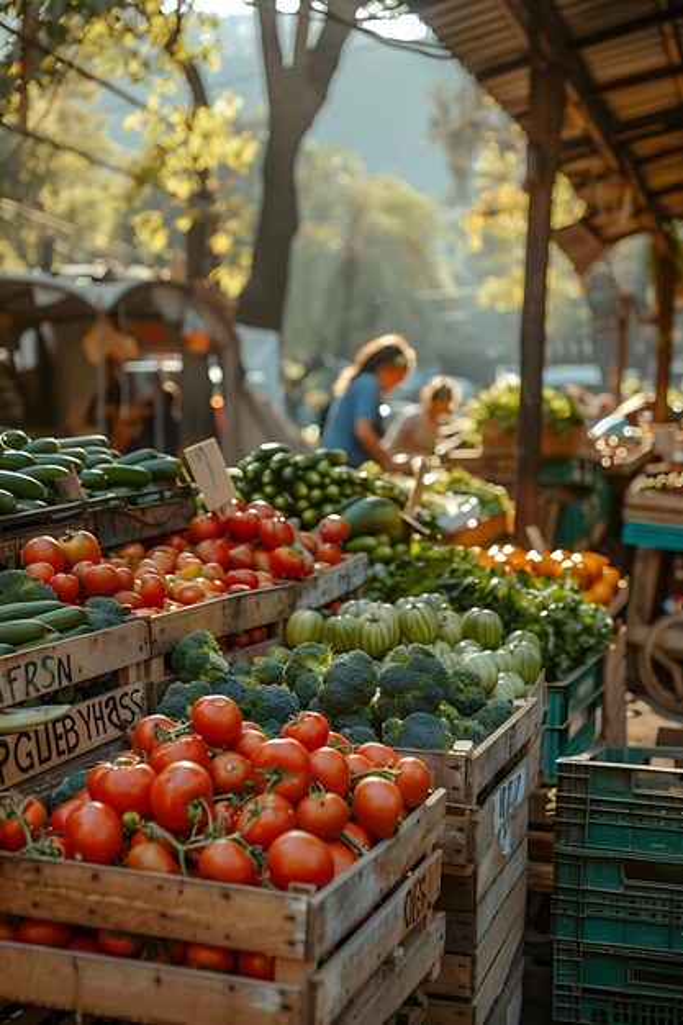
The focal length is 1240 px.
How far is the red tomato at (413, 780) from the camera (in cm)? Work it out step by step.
Edge pixels: (410, 756), (410, 811)
Physical size ≈ 15.3 cm
Size in pixels = 811 − 756 = 55 px
Distance from the camera = focal length × physical size ÷ size in pixels = 1240 × 15.3 ÷ 55 = 344.9 cm
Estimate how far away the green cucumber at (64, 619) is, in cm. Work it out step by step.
Edge pixels: (41, 622), (83, 607)
Physical size ≈ 14.4 cm
Size in pixels = √((83 − 41)² + (622 − 607)²) = 45 px
Distance from the camera = focal length × physical size ÷ size in pixels = 1240 × 14.4 ÷ 45 = 396.8 cm
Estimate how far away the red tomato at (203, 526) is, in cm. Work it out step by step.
Edge pixels: (188, 528), (222, 528)
Physical size ≈ 16.0 cm
Size in pixels = 222 − 188 = 34 px
Distance from the camera = focal length × physical size ÷ size in pixels = 1240 × 16.0 ÷ 34 = 583.5 cm
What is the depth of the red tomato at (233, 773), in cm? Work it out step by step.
Edge pixels: (231, 751), (231, 794)
Physical size ≈ 11.2 cm
Size in pixels = 794 − 751 = 43 px
Distance from the camera = focal length × physical size ÷ size in pixels = 1240 × 11.2 ÷ 43 = 323.0 cm
